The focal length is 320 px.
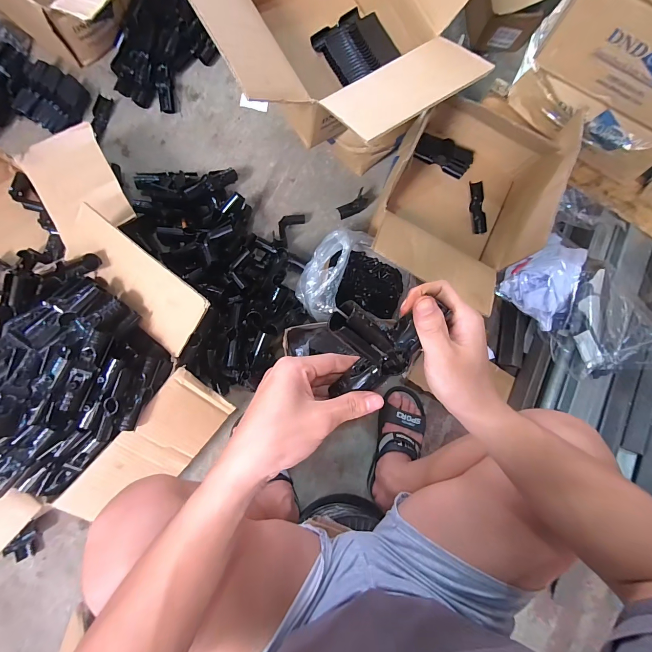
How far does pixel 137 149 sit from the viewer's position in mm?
749

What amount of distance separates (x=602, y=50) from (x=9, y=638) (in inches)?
58.78

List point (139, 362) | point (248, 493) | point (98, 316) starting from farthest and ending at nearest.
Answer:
point (139, 362), point (98, 316), point (248, 493)

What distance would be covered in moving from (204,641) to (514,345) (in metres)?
0.76

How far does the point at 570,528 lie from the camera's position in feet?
0.99

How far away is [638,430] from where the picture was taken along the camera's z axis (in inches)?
29.36

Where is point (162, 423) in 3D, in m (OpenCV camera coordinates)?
(-0.298, 0.178, 0.580)

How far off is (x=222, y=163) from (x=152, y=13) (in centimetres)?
34.3

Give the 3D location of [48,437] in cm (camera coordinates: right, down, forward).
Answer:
(-42.6, 17.1, 49.0)

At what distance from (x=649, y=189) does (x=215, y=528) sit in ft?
3.24

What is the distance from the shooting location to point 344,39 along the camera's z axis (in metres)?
0.66

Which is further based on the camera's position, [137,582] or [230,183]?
[230,183]

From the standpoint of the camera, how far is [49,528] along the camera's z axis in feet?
2.09

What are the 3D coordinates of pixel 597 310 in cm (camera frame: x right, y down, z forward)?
(60.0, -3.4, 70.6)

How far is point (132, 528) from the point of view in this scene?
0.964 ft

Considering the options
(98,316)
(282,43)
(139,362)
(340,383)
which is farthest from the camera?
(282,43)

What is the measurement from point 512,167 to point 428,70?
363 mm

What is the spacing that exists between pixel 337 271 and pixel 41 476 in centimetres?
61.5

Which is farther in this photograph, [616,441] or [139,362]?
[616,441]

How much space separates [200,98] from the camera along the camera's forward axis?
0.78m

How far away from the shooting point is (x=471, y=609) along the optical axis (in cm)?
41.4

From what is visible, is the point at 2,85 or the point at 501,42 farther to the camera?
the point at 501,42

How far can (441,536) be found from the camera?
1.457ft
